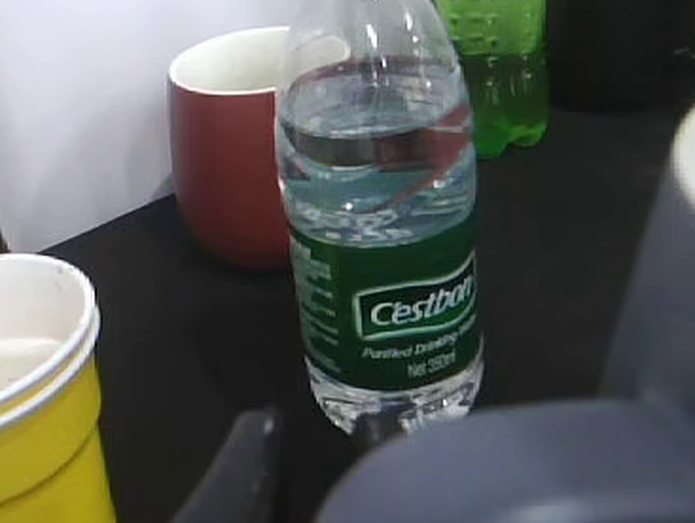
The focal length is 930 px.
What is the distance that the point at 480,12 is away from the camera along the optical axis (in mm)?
429

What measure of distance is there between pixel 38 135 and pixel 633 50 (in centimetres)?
29.3

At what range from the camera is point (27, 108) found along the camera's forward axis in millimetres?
400

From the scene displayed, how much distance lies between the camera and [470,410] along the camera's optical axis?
30.6 centimetres

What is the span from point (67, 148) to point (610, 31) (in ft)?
0.899

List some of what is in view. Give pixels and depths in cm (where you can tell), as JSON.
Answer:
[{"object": "handle", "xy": [502, 499]}, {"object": "red mug", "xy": [239, 139], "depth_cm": 35.6}, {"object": "black mug", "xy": [635, 6], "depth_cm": 46.9}]

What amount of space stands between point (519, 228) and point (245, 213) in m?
0.118

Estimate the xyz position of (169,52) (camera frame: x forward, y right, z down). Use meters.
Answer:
(0.438, -0.085, -0.100)

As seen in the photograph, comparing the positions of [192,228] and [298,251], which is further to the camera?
[192,228]

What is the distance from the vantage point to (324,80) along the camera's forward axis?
24.3 cm

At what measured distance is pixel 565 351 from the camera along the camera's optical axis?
327mm

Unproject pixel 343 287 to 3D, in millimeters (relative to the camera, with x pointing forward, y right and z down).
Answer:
(266, -1, 7)

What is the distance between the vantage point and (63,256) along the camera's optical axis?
1.372 ft

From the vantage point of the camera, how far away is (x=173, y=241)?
418 millimetres

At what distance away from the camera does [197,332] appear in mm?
356

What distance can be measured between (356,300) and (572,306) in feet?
0.374

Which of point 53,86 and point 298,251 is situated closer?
point 298,251
